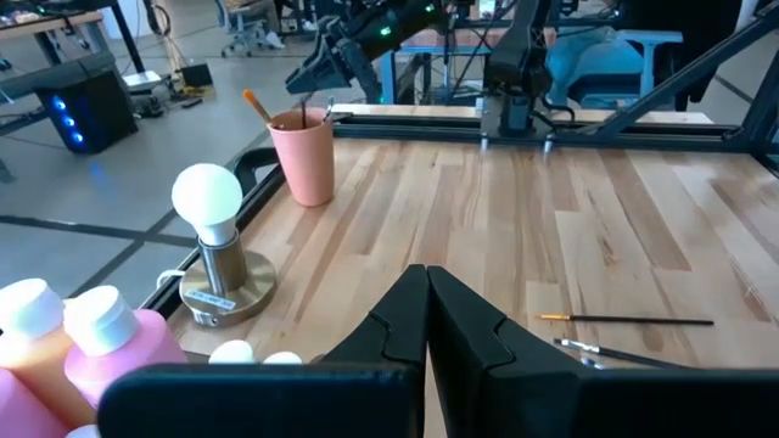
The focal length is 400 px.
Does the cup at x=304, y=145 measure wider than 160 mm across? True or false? false
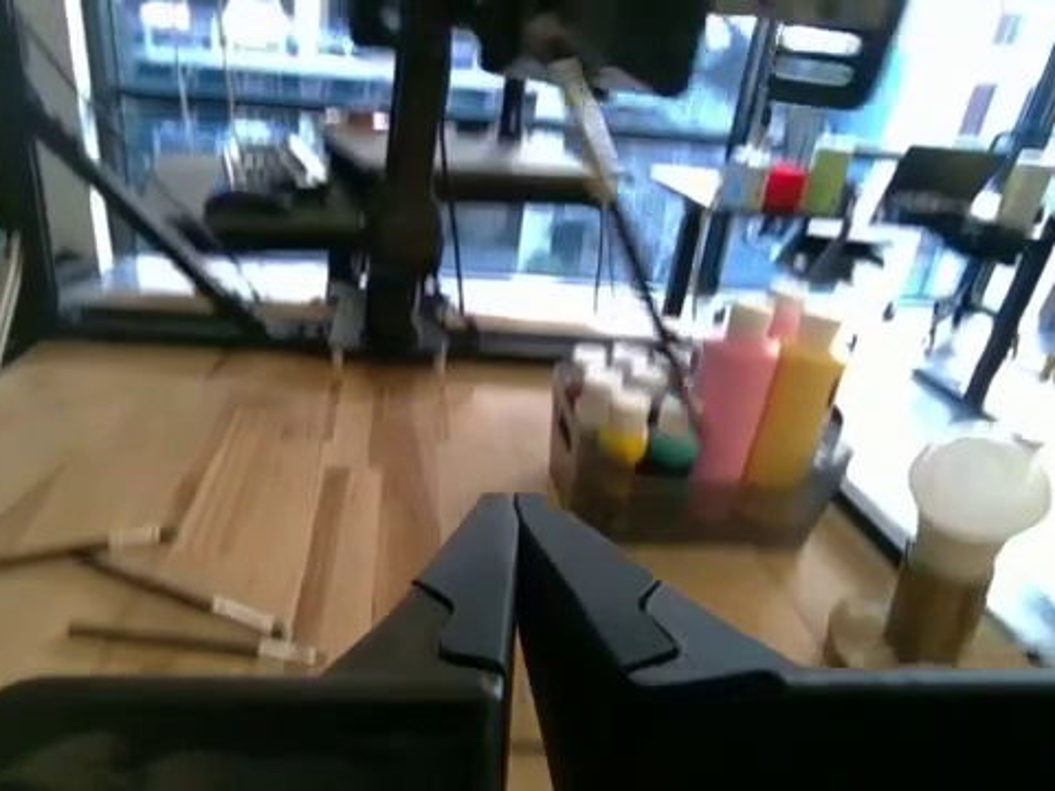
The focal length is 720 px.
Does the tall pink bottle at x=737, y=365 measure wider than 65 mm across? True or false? false
